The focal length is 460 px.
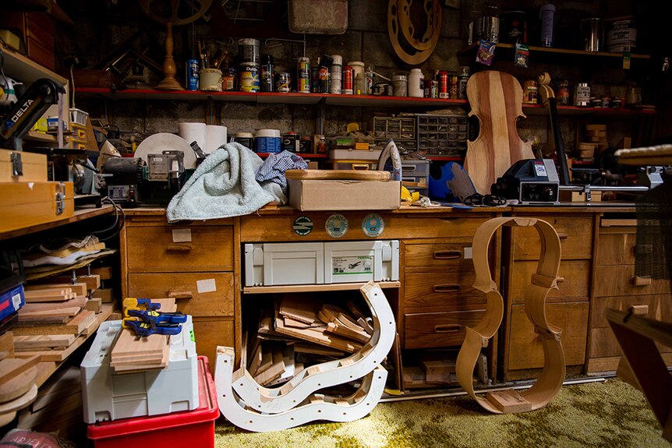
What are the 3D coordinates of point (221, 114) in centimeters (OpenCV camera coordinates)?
(-79, -76, 320)

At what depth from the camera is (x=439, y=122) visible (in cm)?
322

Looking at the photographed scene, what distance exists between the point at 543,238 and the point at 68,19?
9.75ft

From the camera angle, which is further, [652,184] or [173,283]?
[652,184]

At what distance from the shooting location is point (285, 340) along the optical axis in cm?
231

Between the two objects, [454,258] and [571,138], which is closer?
[454,258]

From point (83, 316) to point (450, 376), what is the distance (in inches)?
69.1

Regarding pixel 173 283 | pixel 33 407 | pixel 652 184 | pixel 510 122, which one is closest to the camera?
pixel 33 407

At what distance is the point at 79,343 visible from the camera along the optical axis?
165 cm

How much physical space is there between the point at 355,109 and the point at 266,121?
2.13ft

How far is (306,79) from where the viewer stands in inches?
119

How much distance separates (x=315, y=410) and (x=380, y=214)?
38.0 inches

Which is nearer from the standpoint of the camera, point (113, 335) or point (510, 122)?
point (113, 335)

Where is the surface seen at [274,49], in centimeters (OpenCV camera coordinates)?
(-43, -122, 321)

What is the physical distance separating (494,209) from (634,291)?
960 millimetres

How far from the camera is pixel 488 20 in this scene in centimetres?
319

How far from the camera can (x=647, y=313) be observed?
2.59 meters

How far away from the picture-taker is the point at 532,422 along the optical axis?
2092mm

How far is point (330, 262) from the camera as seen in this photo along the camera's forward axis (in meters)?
2.28

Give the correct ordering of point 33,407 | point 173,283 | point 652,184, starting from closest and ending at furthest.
point 33,407 < point 173,283 < point 652,184

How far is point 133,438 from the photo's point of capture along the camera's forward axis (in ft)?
5.20

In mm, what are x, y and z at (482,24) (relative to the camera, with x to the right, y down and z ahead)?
(1017, -1388, 3203)

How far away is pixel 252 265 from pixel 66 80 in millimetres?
1483
